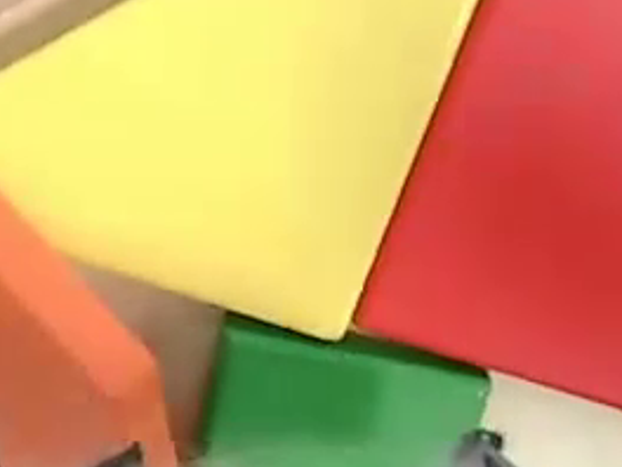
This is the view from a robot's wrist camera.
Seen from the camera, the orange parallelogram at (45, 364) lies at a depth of 11.6 centimeters.
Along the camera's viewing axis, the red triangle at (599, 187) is 13.3 centimeters out.
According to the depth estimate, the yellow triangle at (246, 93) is 12.7 centimeters from the camera.
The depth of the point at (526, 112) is 12.9 centimeters.
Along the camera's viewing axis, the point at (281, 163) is 12.9 centimeters out.
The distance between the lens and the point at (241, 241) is 13.2 centimeters.
